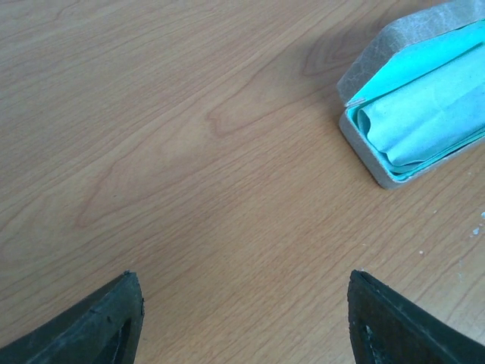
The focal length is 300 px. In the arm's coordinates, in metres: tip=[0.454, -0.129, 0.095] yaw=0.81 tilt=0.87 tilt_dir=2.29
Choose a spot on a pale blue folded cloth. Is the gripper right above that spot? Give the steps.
Pale blue folded cloth: at (424, 106)
Where the gripper would land: (229, 304)
Offset right in the image ≈ 0.151 m
Offset up in the image ≈ 0.143 m
Image right, in the arm's axes = (cos(yaw), sin(yaw)) = (cos(0.81), sin(0.81)) = (0.689, 0.724)
Image up, in the arm's axes = (-sin(yaw), cos(yaw)) = (-0.724, 0.689)
Move = offset right × image right + offset up × image up = 0.151 × (0.689, 0.724) + 0.143 × (-0.724, 0.689) = (0.001, 0.208) m
New position = tip + move = (0.454, -0.129) + (0.001, 0.208) = (0.455, 0.079) m
Distance to move = √(0.001² + 0.208²) = 0.208 m
Lined up (within 0.02 m)? 0.208 ≥ 0.02, so no
